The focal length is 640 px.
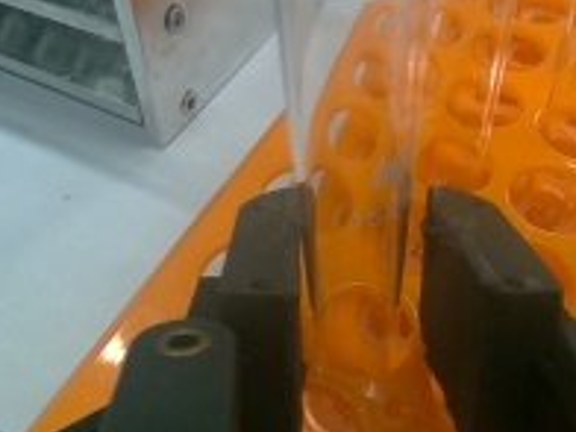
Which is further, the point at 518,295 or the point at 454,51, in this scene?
the point at 454,51

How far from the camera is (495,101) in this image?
0.148 meters

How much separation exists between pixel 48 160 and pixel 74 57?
34 millimetres

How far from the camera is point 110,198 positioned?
0.198m

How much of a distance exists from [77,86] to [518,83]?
140 mm

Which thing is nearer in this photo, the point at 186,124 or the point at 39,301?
the point at 39,301

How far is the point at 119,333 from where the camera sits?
0.108 meters

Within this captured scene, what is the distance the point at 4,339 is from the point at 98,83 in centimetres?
8.7

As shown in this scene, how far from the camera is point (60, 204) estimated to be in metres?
0.198

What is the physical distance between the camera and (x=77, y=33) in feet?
0.682

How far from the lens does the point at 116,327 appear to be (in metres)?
0.110

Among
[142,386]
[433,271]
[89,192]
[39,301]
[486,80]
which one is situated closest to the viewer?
[142,386]

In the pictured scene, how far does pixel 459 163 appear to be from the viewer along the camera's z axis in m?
0.136

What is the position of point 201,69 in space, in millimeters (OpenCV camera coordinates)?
(-28, -48, 213)

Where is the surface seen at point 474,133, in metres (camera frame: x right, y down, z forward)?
(0.041, -0.018, 0.140)

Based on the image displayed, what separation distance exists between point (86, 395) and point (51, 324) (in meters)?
0.078

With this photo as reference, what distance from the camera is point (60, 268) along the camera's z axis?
0.182 metres
